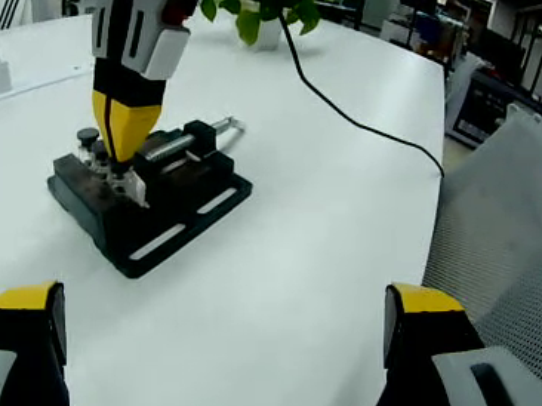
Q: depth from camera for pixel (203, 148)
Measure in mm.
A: 293 mm
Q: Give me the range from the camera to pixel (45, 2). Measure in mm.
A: 764 mm
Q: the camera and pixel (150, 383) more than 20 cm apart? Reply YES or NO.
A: NO
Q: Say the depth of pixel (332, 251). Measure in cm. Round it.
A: 27 cm
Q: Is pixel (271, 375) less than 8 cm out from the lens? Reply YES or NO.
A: NO
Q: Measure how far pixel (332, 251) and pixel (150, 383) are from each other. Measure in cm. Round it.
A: 18 cm
